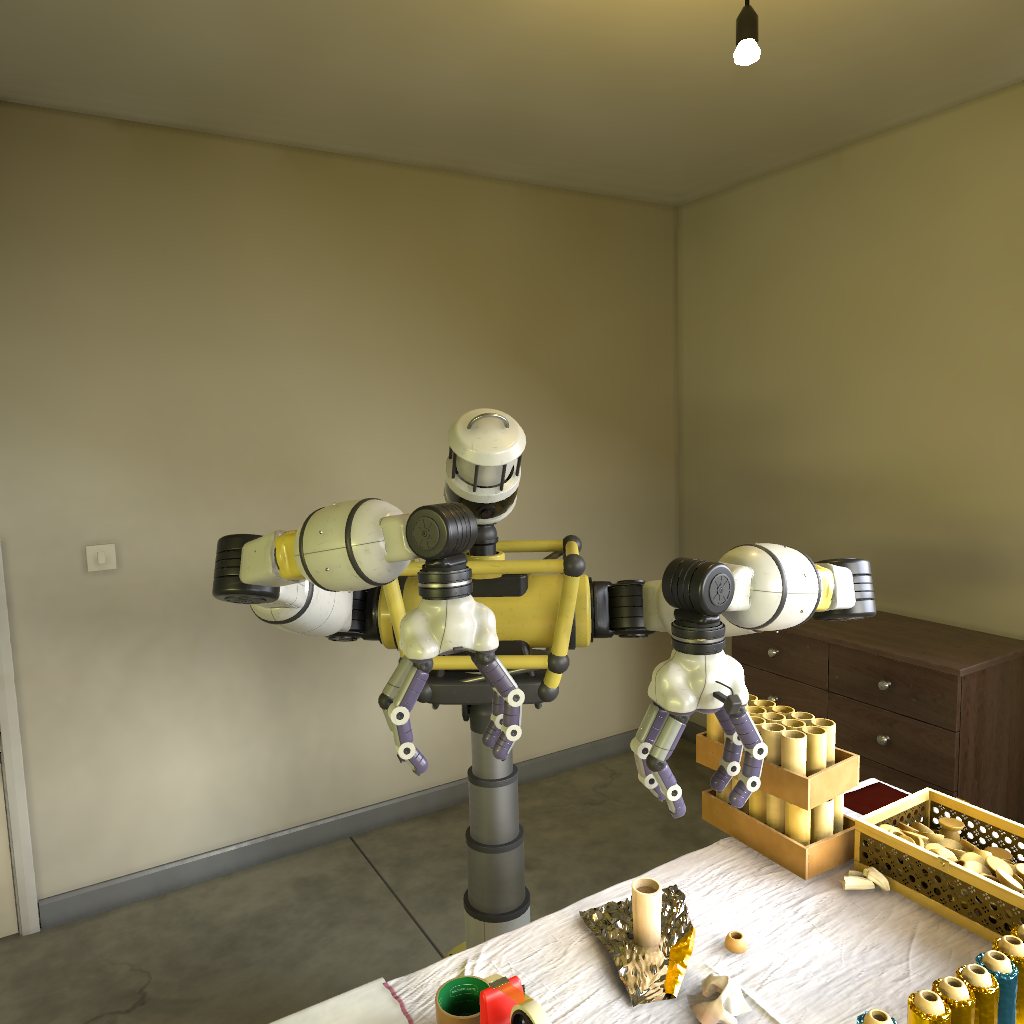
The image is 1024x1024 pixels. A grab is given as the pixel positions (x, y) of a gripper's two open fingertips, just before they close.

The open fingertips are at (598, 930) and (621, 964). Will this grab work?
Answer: No

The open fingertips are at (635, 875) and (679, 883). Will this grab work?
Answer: No

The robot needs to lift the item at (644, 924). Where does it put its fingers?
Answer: [[620, 906], [667, 917]]

